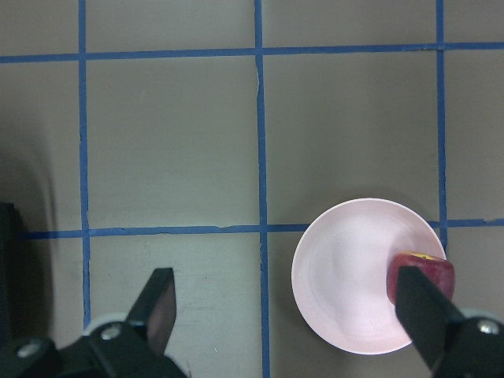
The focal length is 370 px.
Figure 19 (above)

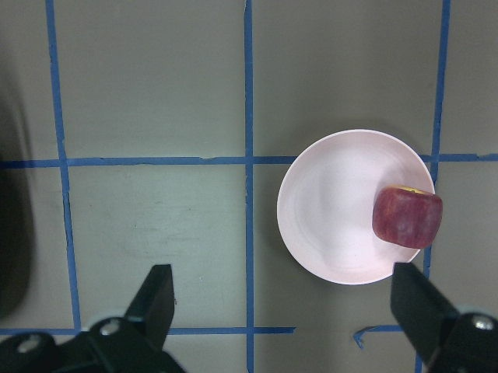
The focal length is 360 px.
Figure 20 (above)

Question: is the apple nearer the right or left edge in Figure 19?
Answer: right

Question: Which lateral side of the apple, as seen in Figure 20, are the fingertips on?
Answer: left

